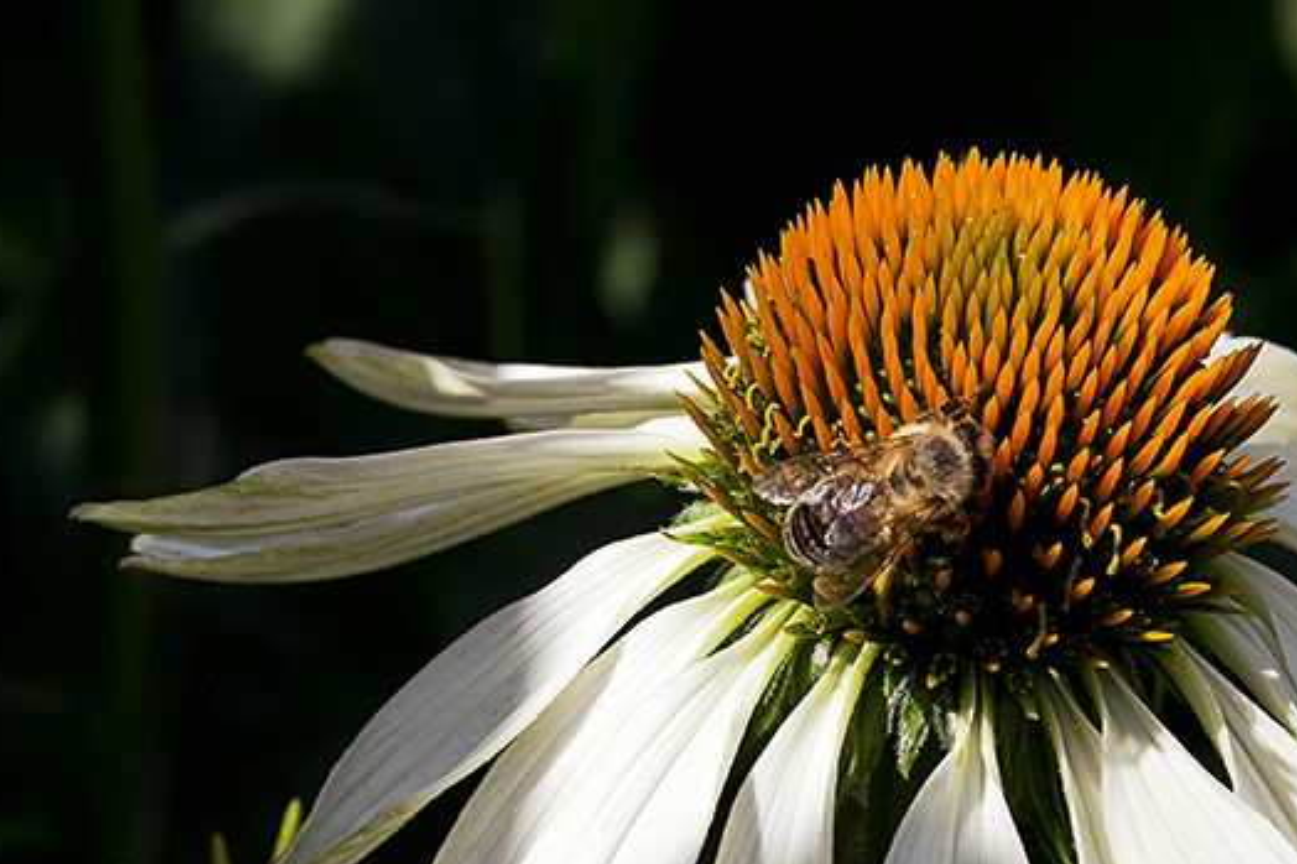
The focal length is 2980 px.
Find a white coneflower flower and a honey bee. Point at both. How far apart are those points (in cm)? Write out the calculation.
White coneflower flower: at (971, 701), depth: about 16.7 cm
Honey bee: at (877, 498), depth: about 16.3 cm
Offset in the image plane: about 1.2 cm
Depth offset = 16.7 - 16.3 = 0.4 cm
Distance = sqrt(offset in the image plane^2 + depth offset^2) = sqrt(1.2^2 + 0.4^2) = 1.3 cm
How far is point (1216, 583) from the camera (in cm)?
17.8
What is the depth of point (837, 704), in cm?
16.6
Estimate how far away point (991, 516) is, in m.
0.173
